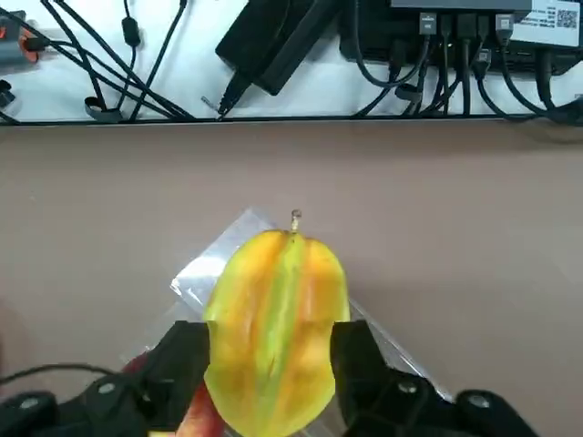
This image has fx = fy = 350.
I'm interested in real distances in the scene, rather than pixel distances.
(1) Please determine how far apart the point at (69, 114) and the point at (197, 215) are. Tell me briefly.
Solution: Around 19.4 centimeters, point to point.
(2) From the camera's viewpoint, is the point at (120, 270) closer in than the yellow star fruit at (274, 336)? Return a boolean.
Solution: false
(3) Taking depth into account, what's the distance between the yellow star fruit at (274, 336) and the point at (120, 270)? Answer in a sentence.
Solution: It comes to 28.4 centimeters.
